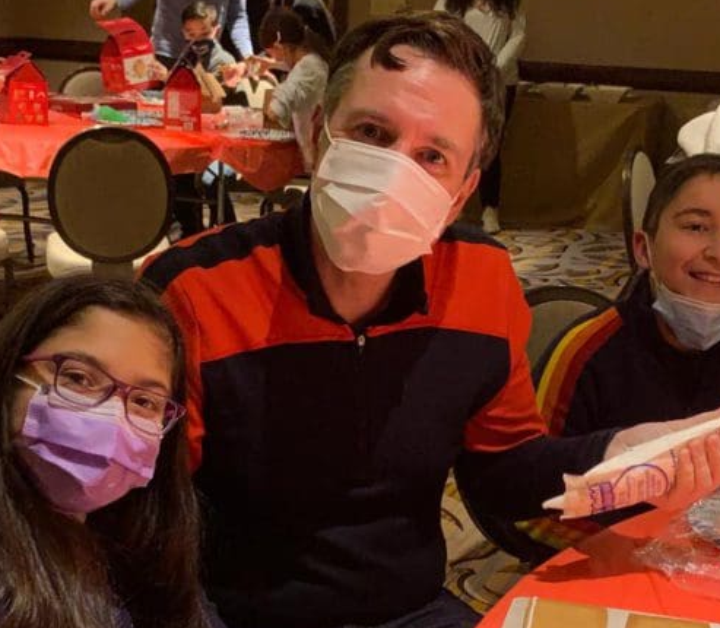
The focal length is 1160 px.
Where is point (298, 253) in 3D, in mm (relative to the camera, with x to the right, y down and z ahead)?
(-79, -79, 1572)

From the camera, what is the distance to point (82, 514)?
49.1 inches

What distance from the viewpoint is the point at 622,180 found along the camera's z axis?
25.1 ft

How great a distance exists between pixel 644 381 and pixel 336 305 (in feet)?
2.10

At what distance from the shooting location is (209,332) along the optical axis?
1518 mm

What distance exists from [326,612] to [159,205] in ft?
9.10

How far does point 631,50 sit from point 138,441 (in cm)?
768

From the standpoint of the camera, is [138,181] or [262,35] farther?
[262,35]

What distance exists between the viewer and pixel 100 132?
13.3 ft

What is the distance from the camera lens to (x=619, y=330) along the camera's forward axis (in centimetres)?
197

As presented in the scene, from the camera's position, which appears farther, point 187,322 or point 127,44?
point 127,44

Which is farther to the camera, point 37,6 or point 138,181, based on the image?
point 37,6

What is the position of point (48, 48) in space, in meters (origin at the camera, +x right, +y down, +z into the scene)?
(-2.34, -2.00, 9.37)

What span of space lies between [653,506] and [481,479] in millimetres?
290

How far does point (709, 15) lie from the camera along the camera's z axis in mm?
8031

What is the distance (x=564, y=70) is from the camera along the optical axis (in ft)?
28.0

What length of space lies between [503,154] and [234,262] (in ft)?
20.4

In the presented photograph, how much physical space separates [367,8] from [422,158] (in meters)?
7.81

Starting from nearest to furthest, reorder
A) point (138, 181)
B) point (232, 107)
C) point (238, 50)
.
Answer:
point (138, 181), point (232, 107), point (238, 50)

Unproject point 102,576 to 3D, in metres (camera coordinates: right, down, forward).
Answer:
(-0.27, 0.28, 1.24)

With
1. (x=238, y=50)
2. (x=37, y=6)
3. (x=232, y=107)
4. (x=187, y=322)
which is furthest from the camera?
(x=37, y=6)

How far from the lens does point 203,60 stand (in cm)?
593

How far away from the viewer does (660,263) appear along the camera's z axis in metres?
1.97
